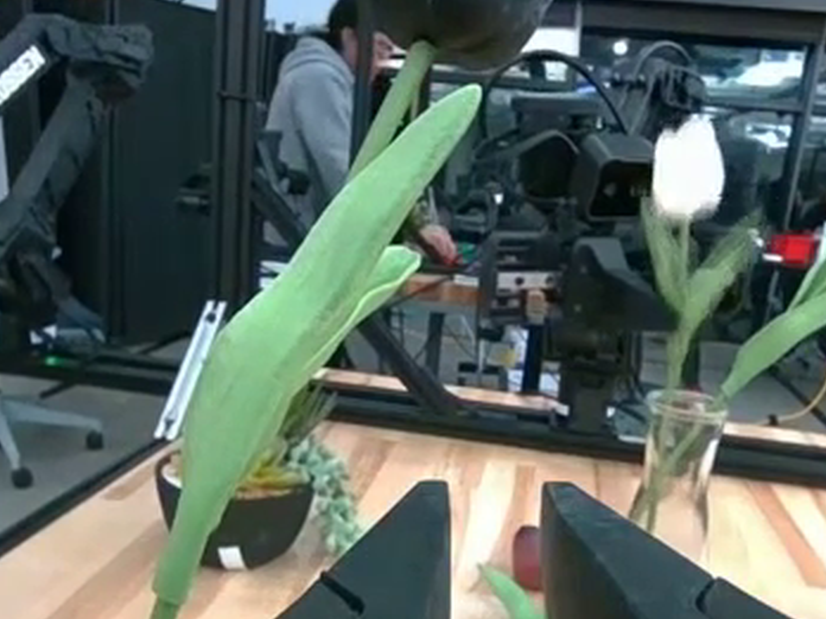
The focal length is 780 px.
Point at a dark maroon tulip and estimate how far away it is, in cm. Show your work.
Location: (468, 8)
Opposite edges: (376, 20), (539, 20)
Span in pixels = 539 - 376 = 163 px
Real span ~ 3.1 cm
Depth = focal length * real span / span in pixels = 780 * 3.1 / 163 = 14.8 cm
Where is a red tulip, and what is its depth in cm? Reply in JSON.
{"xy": [520, 539], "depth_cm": 52.3}
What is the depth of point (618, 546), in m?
0.083
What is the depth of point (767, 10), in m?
4.228
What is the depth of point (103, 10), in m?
3.338
